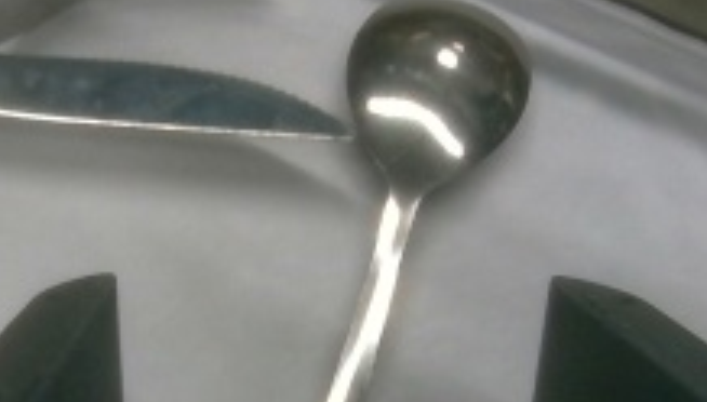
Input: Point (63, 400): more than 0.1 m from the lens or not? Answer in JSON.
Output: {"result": false}
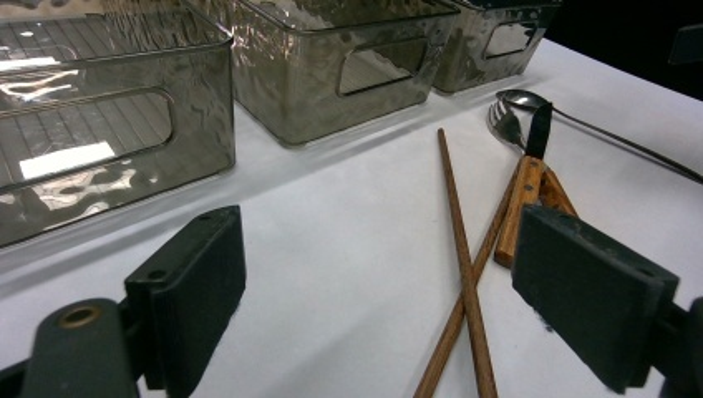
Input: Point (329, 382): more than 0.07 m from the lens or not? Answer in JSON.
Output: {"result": true}
